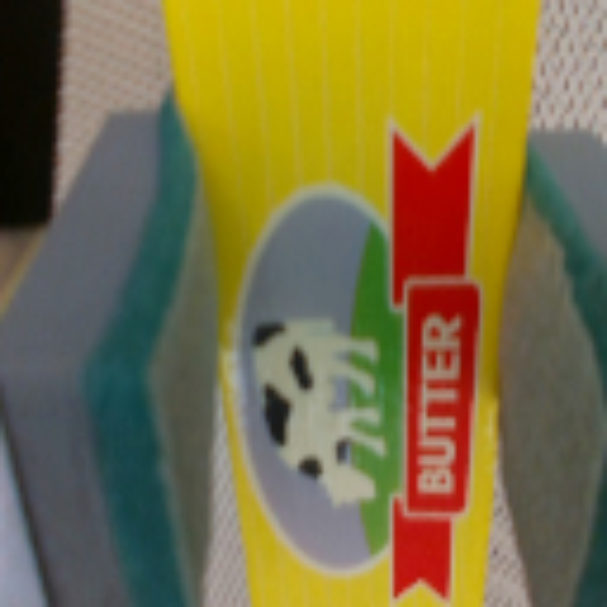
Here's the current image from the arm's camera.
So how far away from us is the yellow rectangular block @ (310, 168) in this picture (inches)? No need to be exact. Somewhere near 3 in.
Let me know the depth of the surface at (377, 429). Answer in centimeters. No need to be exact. Roughly 9 cm from the viewpoint.
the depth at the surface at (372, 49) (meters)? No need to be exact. 0.07 m or so.
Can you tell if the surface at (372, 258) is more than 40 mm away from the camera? yes
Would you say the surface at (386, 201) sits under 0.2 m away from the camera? yes
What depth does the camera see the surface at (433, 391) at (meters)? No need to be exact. I'd estimate 0.09 m.
